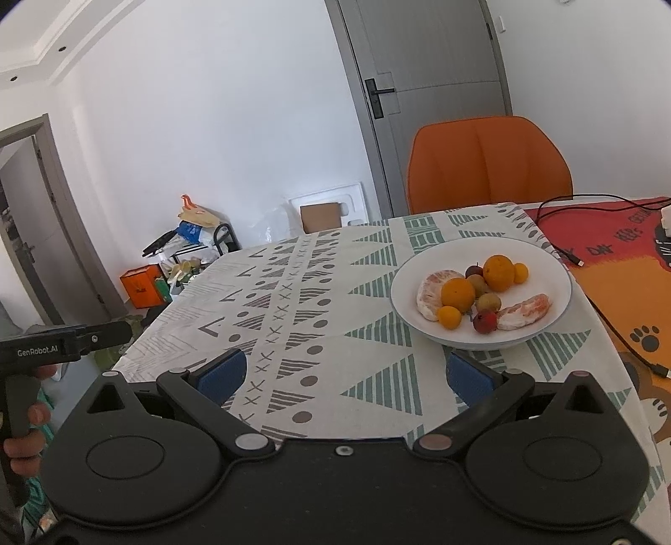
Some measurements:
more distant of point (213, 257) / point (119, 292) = Point (119, 292).
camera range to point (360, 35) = 1.3 meters.
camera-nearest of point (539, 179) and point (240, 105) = Point (539, 179).
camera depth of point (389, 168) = 1.7 meters.
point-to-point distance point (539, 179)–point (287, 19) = 1.6 meters.
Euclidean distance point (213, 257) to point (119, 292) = 1.3 meters.
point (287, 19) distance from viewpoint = 1.3 meters.
